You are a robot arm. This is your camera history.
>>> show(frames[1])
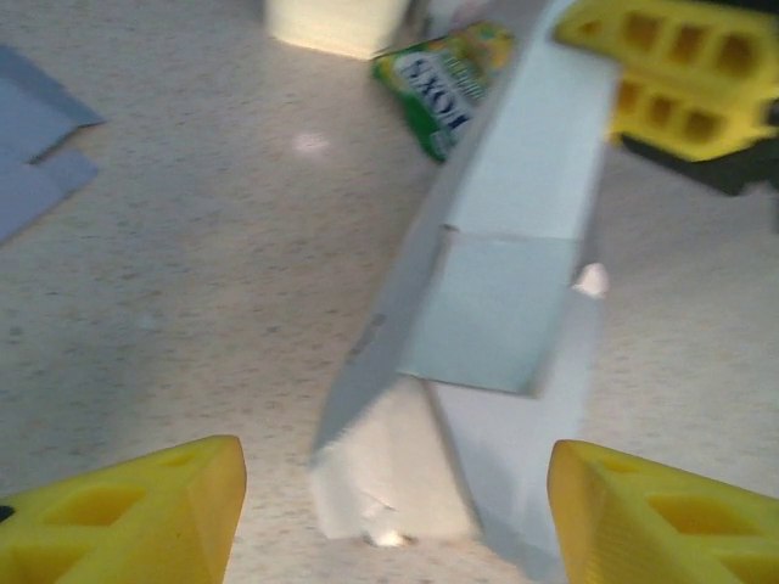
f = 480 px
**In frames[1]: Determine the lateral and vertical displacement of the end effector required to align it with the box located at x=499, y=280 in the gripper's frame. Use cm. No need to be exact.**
Right by 2 centimetres, then up by 3 centimetres

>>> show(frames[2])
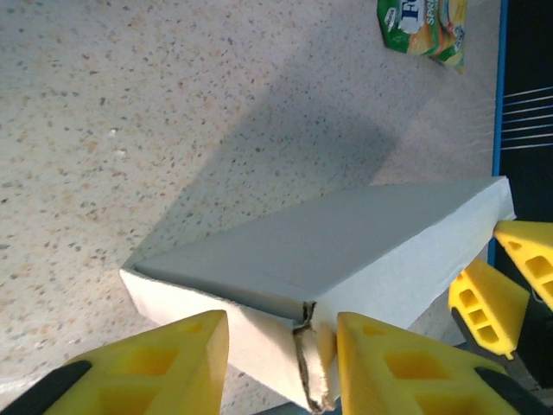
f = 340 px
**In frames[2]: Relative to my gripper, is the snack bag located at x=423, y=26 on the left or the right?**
Right

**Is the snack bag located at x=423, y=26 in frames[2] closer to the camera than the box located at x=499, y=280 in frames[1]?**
No

